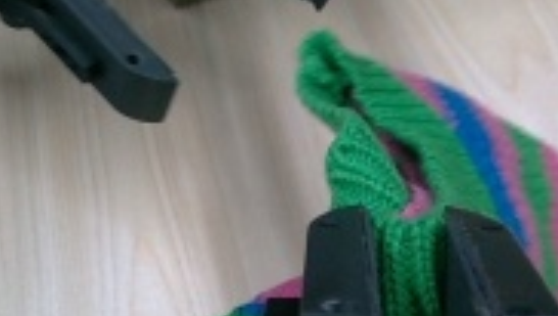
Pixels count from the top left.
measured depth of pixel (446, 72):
29.2 cm
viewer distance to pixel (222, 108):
30.3 cm
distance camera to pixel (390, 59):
30.0 cm
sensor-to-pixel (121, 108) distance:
18.2 cm
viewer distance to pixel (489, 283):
7.8 cm
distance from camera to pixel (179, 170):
28.8 cm
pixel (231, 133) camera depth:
29.4 cm
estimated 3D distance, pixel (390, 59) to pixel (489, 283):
23.1 cm
